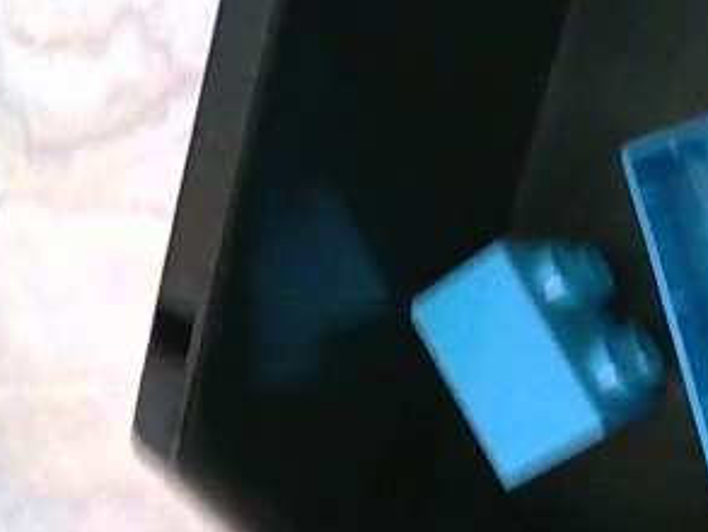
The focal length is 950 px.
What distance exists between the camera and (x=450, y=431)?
0.599 ft

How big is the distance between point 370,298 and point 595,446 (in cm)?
5.4

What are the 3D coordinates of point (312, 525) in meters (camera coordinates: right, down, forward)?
(-0.007, 0.042, 0.152)

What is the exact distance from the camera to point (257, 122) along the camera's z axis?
0.115 metres

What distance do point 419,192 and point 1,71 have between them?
0.516 feet

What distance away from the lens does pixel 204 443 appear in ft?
0.408

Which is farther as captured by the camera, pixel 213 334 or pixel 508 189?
pixel 508 189

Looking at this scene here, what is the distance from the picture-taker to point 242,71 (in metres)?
0.114

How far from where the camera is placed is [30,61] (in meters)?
0.254

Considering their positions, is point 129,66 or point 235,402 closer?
point 235,402

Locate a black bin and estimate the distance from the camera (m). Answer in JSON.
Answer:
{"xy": [346, 54], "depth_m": 0.125}

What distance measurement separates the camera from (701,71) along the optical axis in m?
0.158

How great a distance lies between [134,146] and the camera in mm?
234

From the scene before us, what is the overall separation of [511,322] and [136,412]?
0.186 feet

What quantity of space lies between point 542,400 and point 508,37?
0.059m

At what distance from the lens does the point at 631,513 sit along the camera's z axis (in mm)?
165

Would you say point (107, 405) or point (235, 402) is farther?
point (107, 405)

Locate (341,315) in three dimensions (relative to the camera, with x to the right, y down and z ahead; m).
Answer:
(-0.002, 0.008, 0.142)
